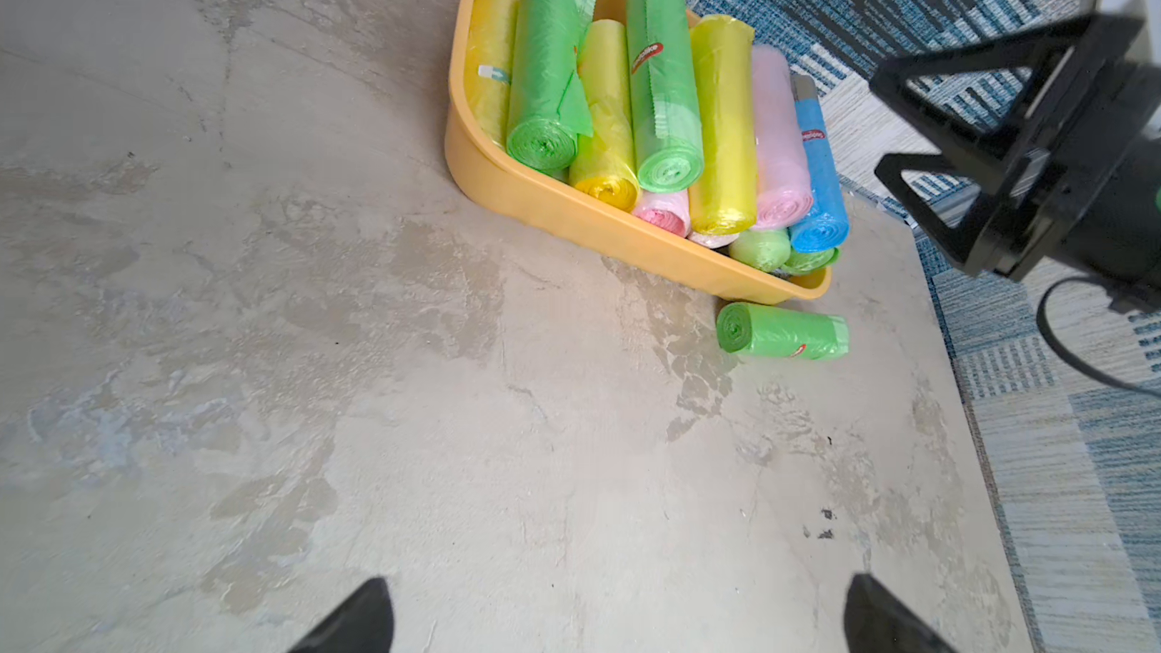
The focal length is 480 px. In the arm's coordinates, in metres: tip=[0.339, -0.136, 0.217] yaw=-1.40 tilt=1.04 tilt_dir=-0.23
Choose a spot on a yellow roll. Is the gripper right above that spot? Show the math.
Yellow roll: pixel (604, 164)
Going straight down, the gripper lands at: (406, 581)
Gap right in the picture ~ 0.055 m
Gap up in the picture ~ 0.216 m
Picture right, in the arm's axes = (cos(yaw), sin(yaw)) = (cos(-1.40), sin(-1.40)) = (0.170, -0.985)
Picture up, in the arm's axes = (-sin(yaw), cos(yaw)) = (0.985, 0.170)
Move = gap right * picture right + gap up * picture up = 0.055 * (0.170, -0.985) + 0.216 * (0.985, 0.170) = (0.222, -0.017) m
Target = tip + move = (0.339, -0.136) + (0.222, -0.017) = (0.561, -0.153) m
Distance to move = sqrt(0.222**2 + (-0.017)**2) = 0.223 m
Lined up (within 0.02 m)? 0.223 >= 0.02, so no
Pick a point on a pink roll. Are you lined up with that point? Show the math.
Pink roll: pixel (784, 176)
Going straight down, the gripper lands at: (406, 581)
Gap right in the picture ~ 0.179 m
Gap up in the picture ~ 0.238 m
Picture right, in the arm's axes = (cos(yaw), sin(yaw)) = (cos(-1.40), sin(-1.40)) = (0.170, -0.985)
Picture up, in the arm's axes = (-sin(yaw), cos(yaw)) = (0.985, 0.170)
Move = gap right * picture right + gap up * picture up = 0.179 * (0.170, -0.985) + 0.238 * (0.985, 0.170) = (0.265, -0.136) m
Target = tip + move = (0.339, -0.136) + (0.265, -0.136) = (0.604, -0.272) m
Distance to move = sqrt(0.265**2 + (-0.136)**2) = 0.298 m
Lined up (within 0.02 m)? 0.298 >= 0.02, so no
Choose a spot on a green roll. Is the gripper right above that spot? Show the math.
Green roll: pixel (761, 331)
Going straight down, the gripper lands at: (406, 581)
Gap right in the picture ~ 0.237 m
Gap up in the picture ~ 0.174 m
Picture right, in the arm's axes = (cos(yaw), sin(yaw)) = (cos(-1.40), sin(-1.40)) = (0.170, -0.985)
Picture up, in the arm's axes = (-sin(yaw), cos(yaw)) = (0.985, 0.170)
Move = gap right * picture right + gap up * picture up = 0.237 * (0.170, -0.985) + 0.174 * (0.985, 0.170) = (0.212, -0.204) m
Target = tip + move = (0.339, -0.136) + (0.212, -0.204) = (0.551, -0.340) m
Distance to move = sqrt(0.212**2 + (-0.204)**2) = 0.294 m
Lined up (within 0.02 m)? 0.294 >= 0.02, so no
